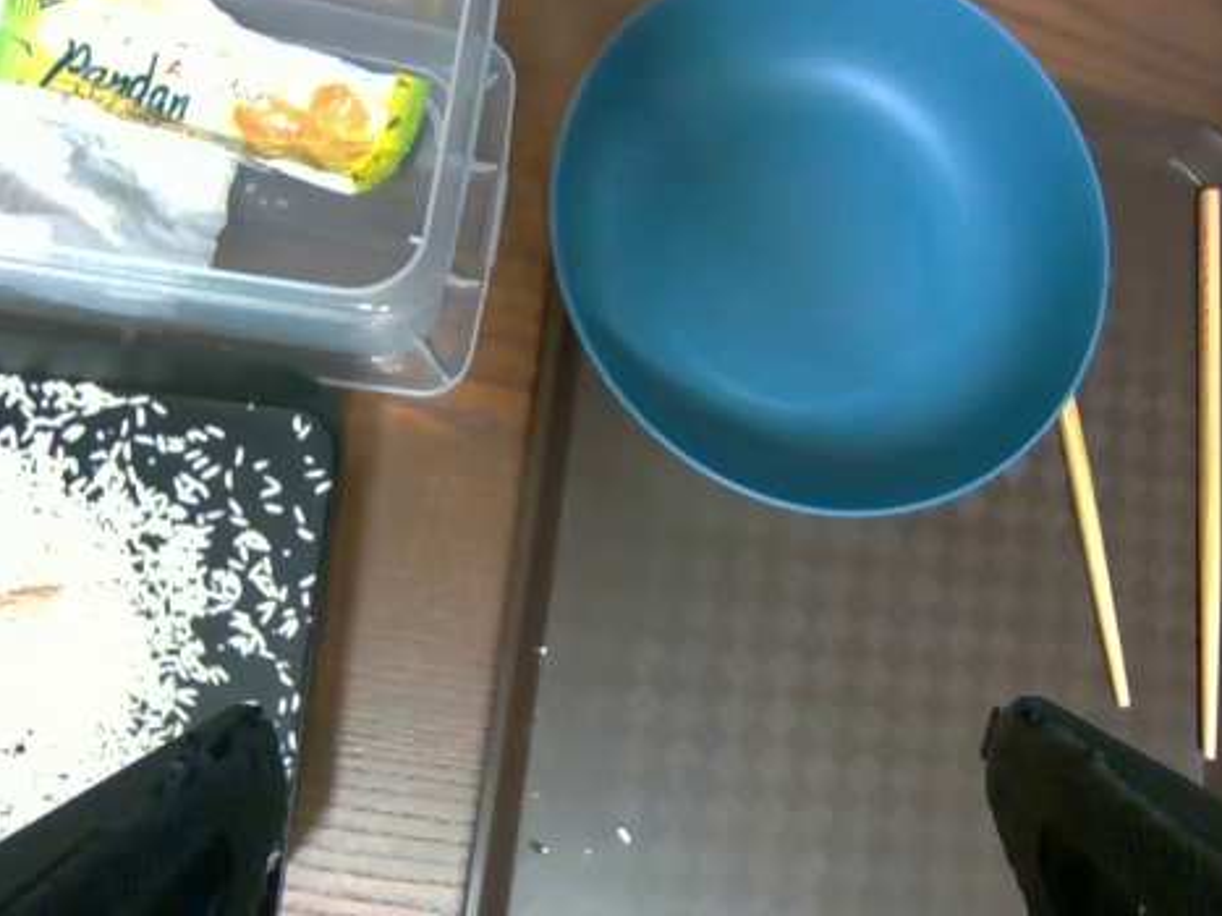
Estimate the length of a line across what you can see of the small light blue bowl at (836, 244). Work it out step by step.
Actual size ≈ 19.8 cm
Edges: (553, 244), (1108, 244)
Size in pixels = 1108 - 553 = 555 px
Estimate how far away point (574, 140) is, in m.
0.285
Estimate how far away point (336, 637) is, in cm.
29.8
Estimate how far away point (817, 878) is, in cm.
31.2
